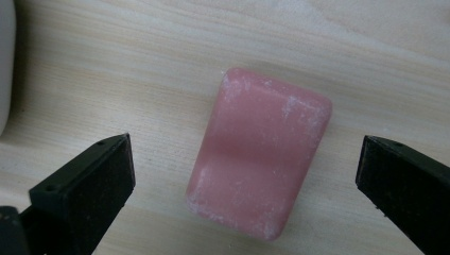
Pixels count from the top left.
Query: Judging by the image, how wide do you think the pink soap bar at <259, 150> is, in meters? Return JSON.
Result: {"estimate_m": 0.052}
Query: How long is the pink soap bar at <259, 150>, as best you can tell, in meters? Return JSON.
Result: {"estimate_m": 0.075}
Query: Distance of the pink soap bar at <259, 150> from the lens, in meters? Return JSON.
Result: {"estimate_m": 0.109}
